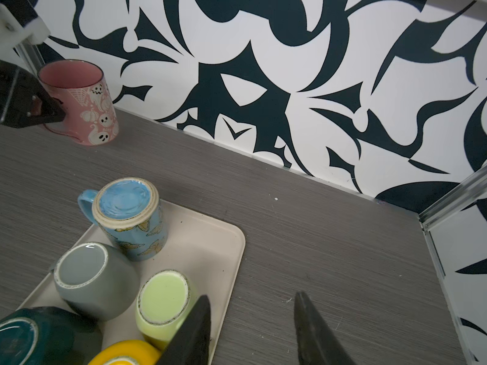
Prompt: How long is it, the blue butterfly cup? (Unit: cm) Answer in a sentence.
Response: From one end to the other, the blue butterfly cup is roughly 13.1 centimetres.

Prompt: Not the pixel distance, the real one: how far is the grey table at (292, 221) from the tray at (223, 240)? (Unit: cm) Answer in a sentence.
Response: The vector from the grey table to the tray has a length of 16.1 centimetres.

